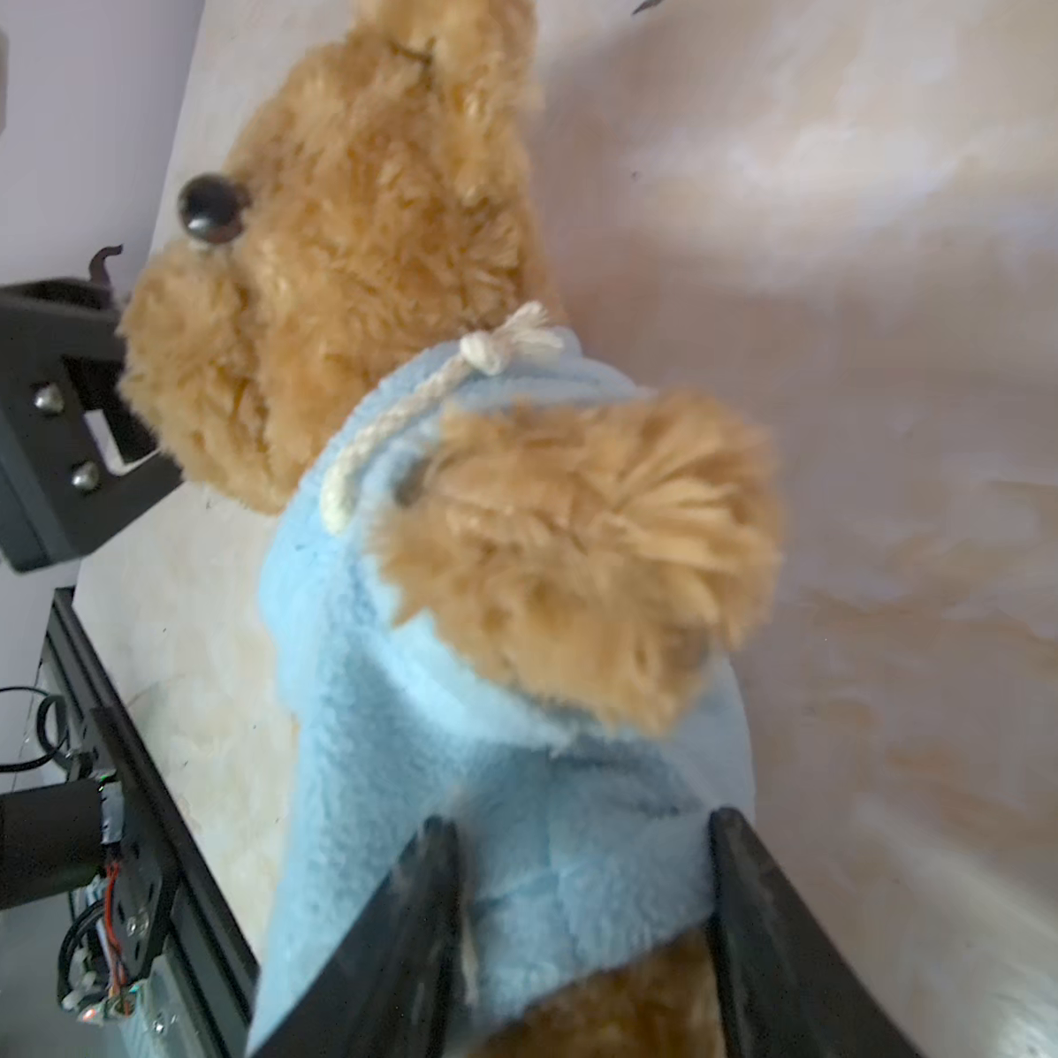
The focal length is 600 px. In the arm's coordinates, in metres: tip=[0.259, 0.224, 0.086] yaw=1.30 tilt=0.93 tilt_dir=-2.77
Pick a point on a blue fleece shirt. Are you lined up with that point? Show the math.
Blue fleece shirt: at (551, 889)
Where the gripper would land, going straight down: (570, 842)
Error right in the picture ≈ 0.009 m (measured in the arm's xy plane; from this camera angle, the point appears left of the landing spot)
Error up in the picture ≈ -0.001 m
Picture right, in the arm's axes = (cos(yaw), sin(yaw)) = (cos(1.30), sin(1.30)) = (0.267, 0.964)
Picture up, in the arm's axes = (-sin(yaw), cos(yaw)) = (-0.964, 0.267)
Move = error right · picture right + error up · picture up = 0.009 · (0.267, 0.964) + (-0.001) · (-0.964, 0.267) = (0.003, 0.008) m
Target = tip + move = (0.259, 0.224) + (0.003, 0.008) = (0.262, 0.232) m
Distance to move = √(0.003² + 0.008²) = 0.009 m
Lined up (within 0.02 m)? 0.009 < 0.02, so yes
